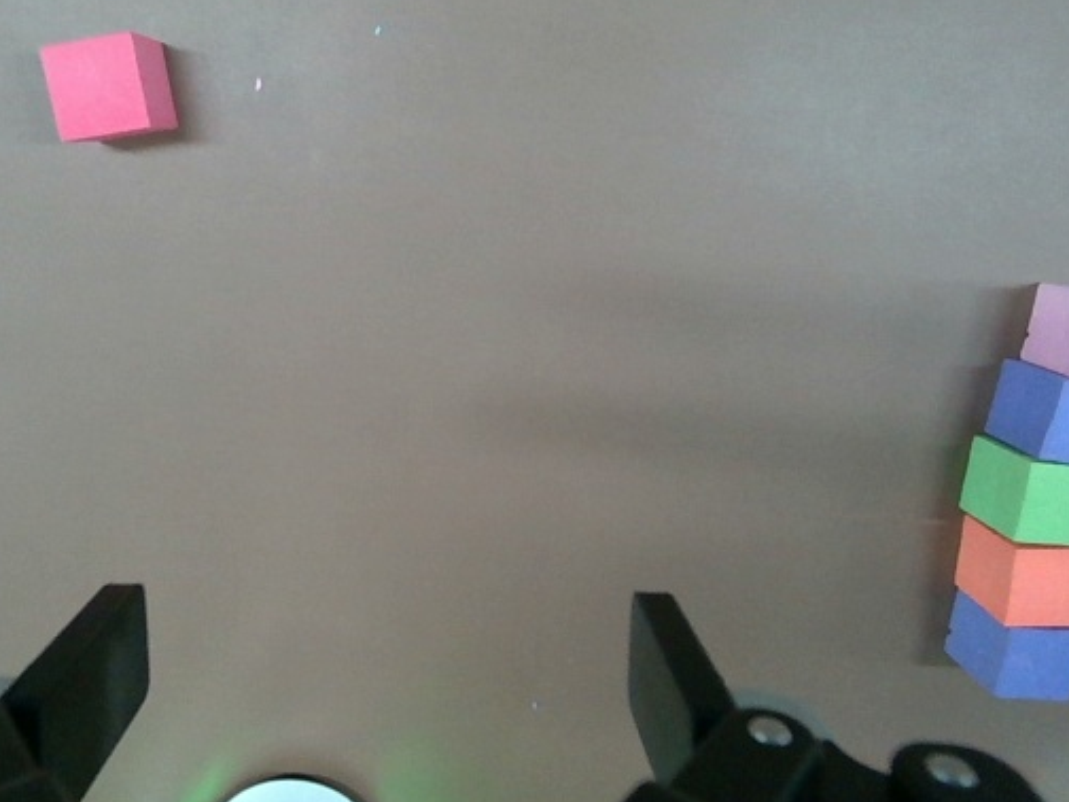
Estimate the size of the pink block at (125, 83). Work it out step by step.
Physical size ~ 7.5 cm
Opposite edges: (52, 97), (169, 76)
Apparent size = sqrt((169 - 52)**2 + (97 - 76)**2) = 119 px
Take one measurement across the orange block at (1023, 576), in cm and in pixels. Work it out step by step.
Physical size ~ 6.1 cm
Opposite edges: (1011, 624), (1031, 546)
Apparent size = sqrt((1031 - 1011)**2 + (624 - 546)**2) = 81 px
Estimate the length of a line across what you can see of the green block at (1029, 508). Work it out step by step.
Physical size ~ 6.3 cm
Opposite edges: (1020, 543), (1042, 461)
Apparent size = sqrt((1042 - 1020)**2 + (543 - 461)**2) = 85 px
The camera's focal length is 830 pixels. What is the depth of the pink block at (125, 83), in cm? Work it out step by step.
Distance from the camera = focal length * physical size / apparent size = 830 * 7.5 / 119 = 52.3 cm
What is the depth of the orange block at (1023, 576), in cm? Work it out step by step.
Distance from the camera = focal length * physical size / apparent size = 830 * 6.1 / 81 = 62.5 cm
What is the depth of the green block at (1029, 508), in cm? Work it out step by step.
Distance from the camera = focal length * physical size / apparent size = 830 * 6.3 / 85 = 61.5 cm
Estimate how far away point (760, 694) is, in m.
0.674
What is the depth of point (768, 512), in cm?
64.2
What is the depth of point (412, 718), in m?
0.678
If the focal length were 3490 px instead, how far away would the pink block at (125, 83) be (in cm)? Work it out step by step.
Distance from the camera = focal length * physical size / apparent size = 3490 * 7.5 / 119 = 220.0 cm
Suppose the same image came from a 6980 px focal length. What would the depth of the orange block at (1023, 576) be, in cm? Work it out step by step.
Distance from the camera = focal length * physical size / apparent size = 6980 * 6.1 / 81 = 525.7 cm
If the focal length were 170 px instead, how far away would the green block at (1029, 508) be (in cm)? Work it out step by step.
Distance from the camera = focal length * physical size / apparent size = 170 * 6.3 / 85 = 12.6 cm
